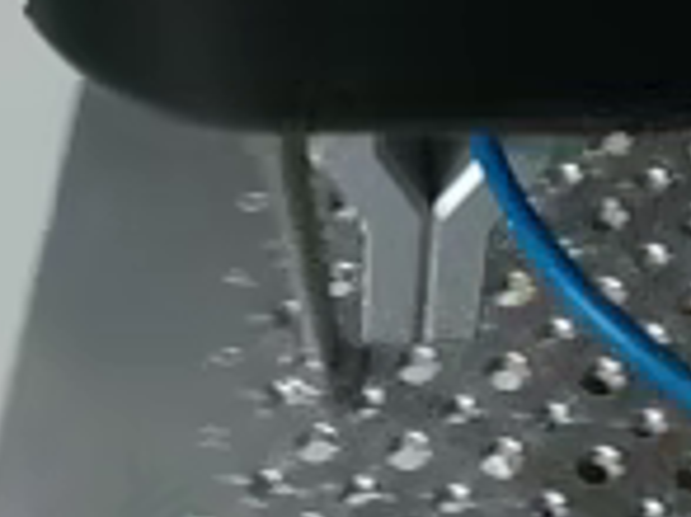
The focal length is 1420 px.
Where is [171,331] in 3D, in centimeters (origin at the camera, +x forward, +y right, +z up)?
(32.6, -4.0, -1.7)

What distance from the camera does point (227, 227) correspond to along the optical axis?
337mm

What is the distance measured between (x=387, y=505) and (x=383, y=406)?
0.02 metres

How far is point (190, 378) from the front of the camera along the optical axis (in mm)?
320

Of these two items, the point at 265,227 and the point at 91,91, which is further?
the point at 91,91

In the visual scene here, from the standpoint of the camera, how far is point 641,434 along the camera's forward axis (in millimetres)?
312

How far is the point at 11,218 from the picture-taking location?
1.127ft

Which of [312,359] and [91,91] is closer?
[312,359]

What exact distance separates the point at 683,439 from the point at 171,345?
0.11m

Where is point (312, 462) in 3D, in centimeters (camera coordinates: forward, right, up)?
(30.9, -0.7, -4.4)

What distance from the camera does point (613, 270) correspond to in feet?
1.06

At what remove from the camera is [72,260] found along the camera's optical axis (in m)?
0.34

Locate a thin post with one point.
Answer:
(317, 265)

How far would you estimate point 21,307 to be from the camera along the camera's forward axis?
332mm

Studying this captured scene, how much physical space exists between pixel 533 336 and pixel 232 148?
0.09 metres

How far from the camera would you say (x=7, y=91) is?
0.36 meters

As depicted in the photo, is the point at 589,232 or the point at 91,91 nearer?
the point at 589,232

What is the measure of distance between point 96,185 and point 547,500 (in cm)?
13.1
